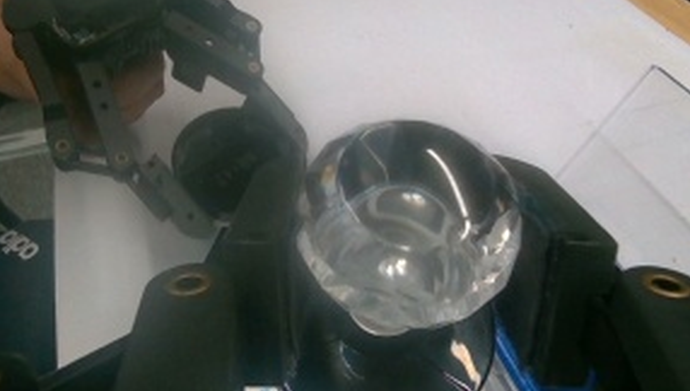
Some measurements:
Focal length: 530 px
For pixel (x=201, y=290) and pixel (x=449, y=10), whose distance to the camera is larger?
Answer:
pixel (x=449, y=10)
Estimate how far pixel (x=261, y=353) lies from pixel (x=211, y=317) in the physical scene. Report lengths in cm.
Answer:
1.6 centimeters
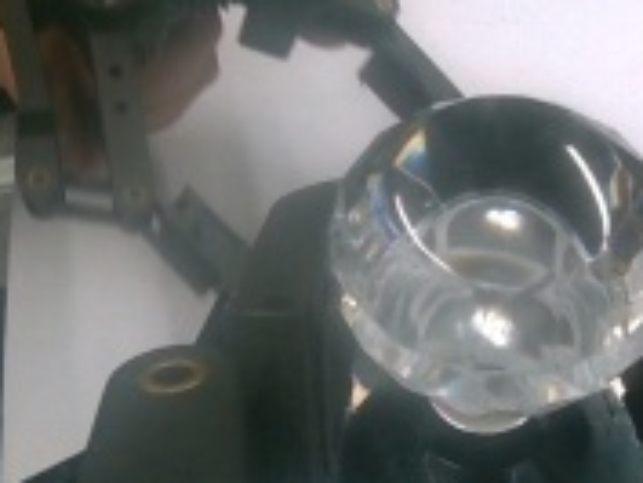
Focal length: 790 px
For pixel (x=99, y=5) and pixel (x=267, y=187), whose distance to the camera is larger?
Answer:
pixel (x=267, y=187)
Estimate how far pixel (x=99, y=5) lies from pixel (x=212, y=201) in the physical scene. Report lengths in cm.
Answer:
12.0 centimeters
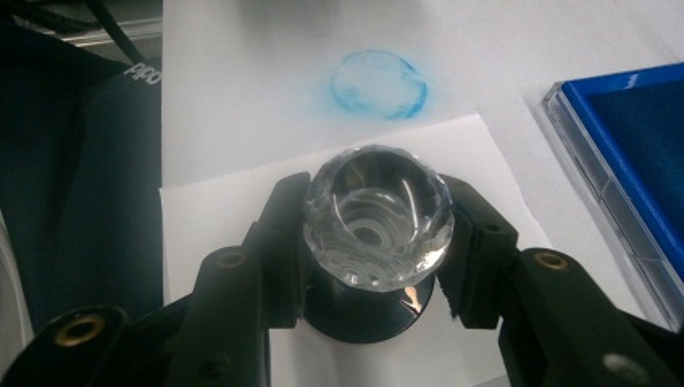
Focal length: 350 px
For pixel (x=205, y=166) and pixel (x=429, y=63), whose distance to the camera is larger?
Answer:
pixel (x=429, y=63)
Estimate how far pixel (x=226, y=202) lies from the paper sheet at (x=234, y=218) in the physical scene. Report lengths in cm.
Answer:
0.8 centimeters
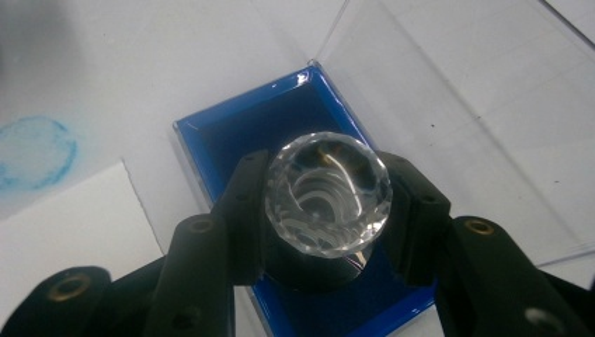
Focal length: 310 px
For pixel (x=389, y=86) and pixel (x=59, y=176), whose distance to the camera is larger?
Answer:
pixel (x=389, y=86)
Estimate how far pixel (x=313, y=238) lies from pixel (x=555, y=205) in the physical scene. Report lengths in cm.
Answer:
15.8 centimeters
